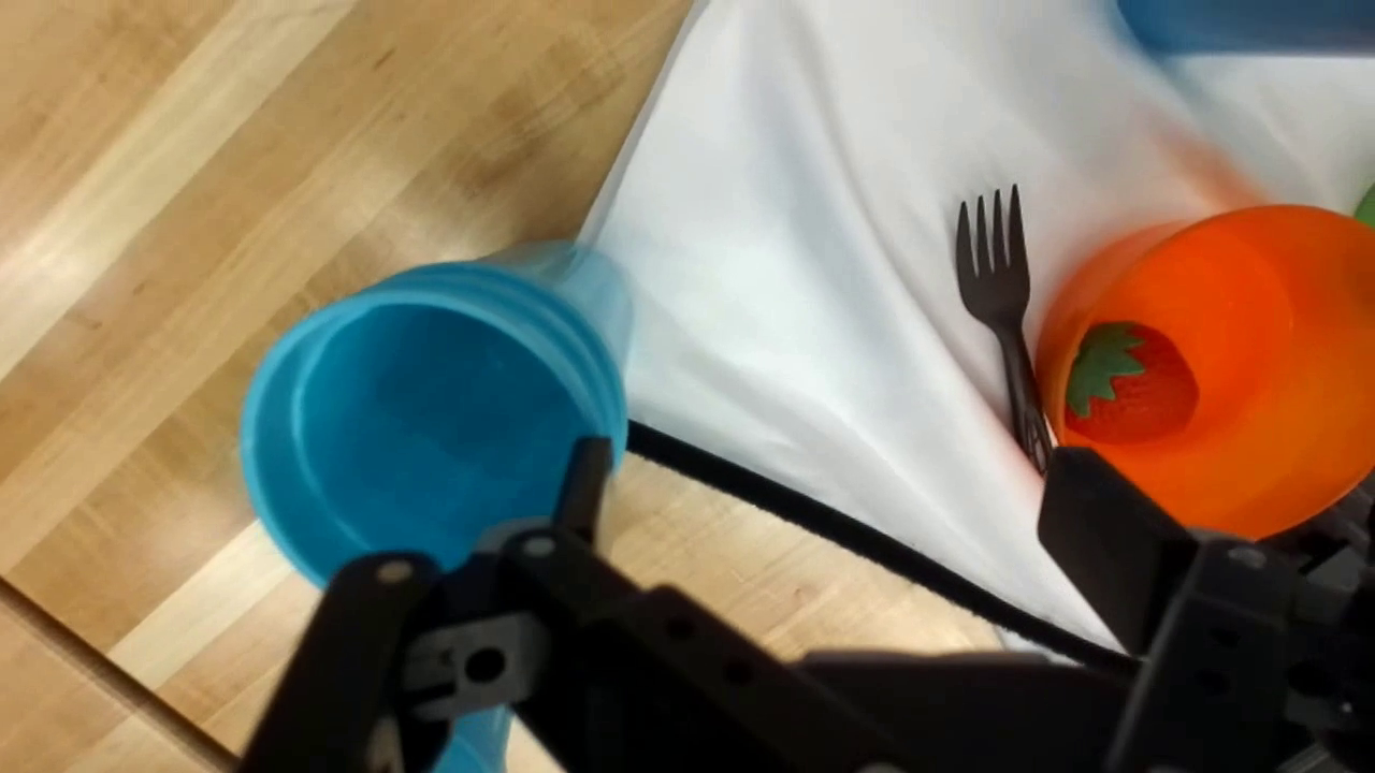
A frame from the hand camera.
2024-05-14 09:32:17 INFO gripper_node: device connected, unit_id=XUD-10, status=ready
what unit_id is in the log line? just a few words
XUD-10
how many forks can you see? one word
One
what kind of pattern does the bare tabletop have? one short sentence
It has wood-grain strips in lighter and darker tan.
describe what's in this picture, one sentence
A black gripper is over a wooden surface with a blue cup, a white cloth, a dark fork and an orange bowl holding a strawberry.
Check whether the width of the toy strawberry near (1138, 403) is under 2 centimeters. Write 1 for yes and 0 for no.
0
